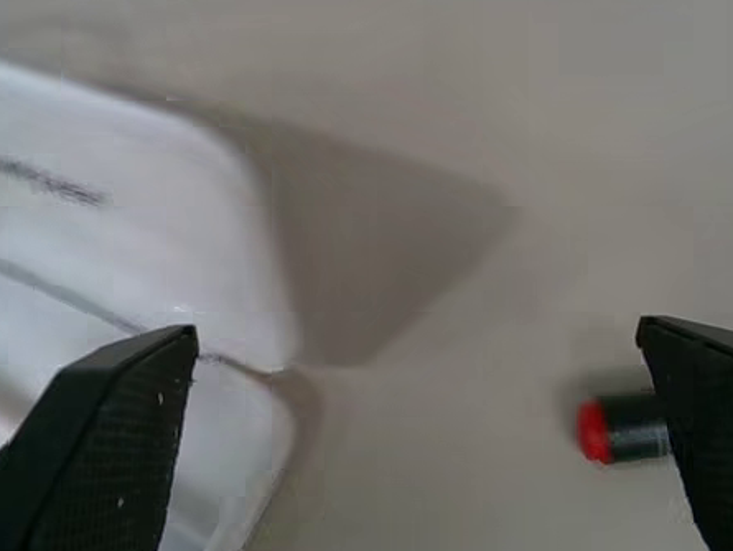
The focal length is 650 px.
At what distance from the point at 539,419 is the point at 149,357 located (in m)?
0.13

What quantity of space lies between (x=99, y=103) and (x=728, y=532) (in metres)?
0.14

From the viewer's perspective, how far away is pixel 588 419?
0.493ft

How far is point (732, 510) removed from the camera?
0.07 meters

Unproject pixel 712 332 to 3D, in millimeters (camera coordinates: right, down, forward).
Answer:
(47, 8, 88)

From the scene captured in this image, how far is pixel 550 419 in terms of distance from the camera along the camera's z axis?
181 mm

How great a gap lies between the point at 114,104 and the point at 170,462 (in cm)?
8.8

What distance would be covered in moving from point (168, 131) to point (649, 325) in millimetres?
101

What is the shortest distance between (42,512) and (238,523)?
150 mm

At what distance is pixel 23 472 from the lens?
2.39 inches

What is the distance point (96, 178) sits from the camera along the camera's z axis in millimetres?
178

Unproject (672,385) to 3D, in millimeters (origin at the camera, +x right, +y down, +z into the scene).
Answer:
(44, 16, 92)

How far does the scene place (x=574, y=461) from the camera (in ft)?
0.55

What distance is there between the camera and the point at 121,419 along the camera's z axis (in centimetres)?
7.3

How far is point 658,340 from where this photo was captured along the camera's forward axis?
0.10m

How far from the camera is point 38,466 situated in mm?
61

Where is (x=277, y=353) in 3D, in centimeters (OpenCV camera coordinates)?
(-2.8, 2.5, 20.5)
